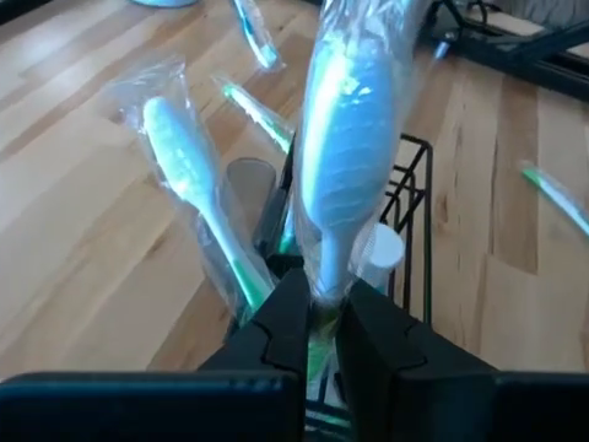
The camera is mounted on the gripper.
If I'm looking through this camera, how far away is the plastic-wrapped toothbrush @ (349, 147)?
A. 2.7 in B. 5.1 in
A. 2.7 in
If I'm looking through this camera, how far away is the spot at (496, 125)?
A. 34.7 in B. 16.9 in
B. 16.9 in
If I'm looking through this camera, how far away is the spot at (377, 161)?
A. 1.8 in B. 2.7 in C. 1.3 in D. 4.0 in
B. 2.7 in
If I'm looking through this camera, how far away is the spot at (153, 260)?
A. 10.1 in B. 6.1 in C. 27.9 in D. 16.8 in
A. 10.1 in
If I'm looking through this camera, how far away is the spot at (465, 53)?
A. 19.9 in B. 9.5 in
A. 19.9 in
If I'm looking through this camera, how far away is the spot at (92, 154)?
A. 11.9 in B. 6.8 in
A. 11.9 in
